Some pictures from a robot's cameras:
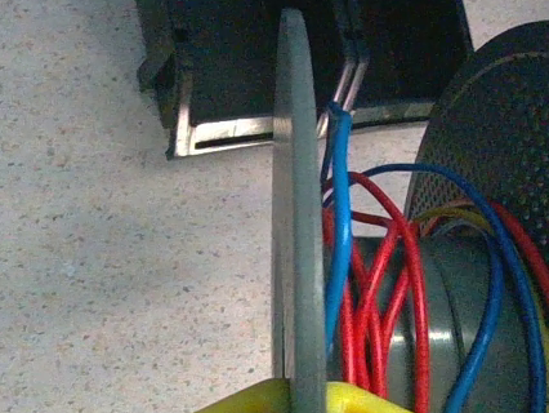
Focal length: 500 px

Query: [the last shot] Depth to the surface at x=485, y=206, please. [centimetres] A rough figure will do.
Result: roughly 14 cm
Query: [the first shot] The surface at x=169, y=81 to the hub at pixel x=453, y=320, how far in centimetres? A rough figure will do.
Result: roughly 24 cm
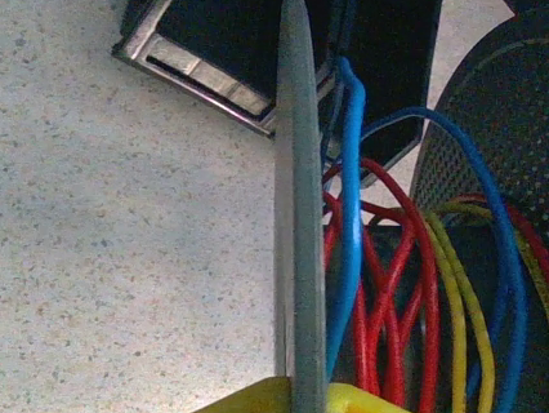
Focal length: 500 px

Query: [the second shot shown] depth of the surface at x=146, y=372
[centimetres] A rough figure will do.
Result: roughly 32 cm
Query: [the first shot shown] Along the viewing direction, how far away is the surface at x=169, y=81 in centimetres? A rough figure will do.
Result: roughly 31 cm
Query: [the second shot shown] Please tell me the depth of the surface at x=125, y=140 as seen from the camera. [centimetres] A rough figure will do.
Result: roughly 32 cm
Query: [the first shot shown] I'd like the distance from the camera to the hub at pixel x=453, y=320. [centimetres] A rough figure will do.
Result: roughly 12 cm
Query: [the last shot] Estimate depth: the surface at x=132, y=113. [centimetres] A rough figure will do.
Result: roughly 32 cm
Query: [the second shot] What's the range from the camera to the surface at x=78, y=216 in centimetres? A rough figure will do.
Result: roughly 30 cm
